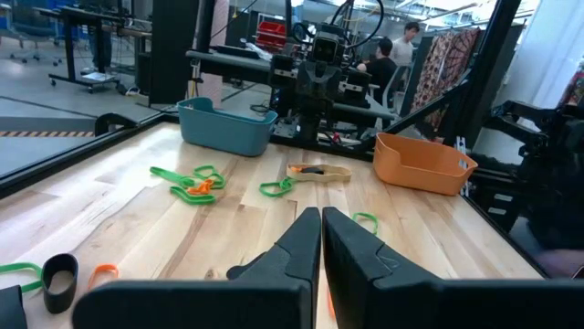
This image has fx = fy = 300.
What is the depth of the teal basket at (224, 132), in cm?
61.6
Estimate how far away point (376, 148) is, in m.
0.68
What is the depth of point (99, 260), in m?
0.30
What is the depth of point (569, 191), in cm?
71.2
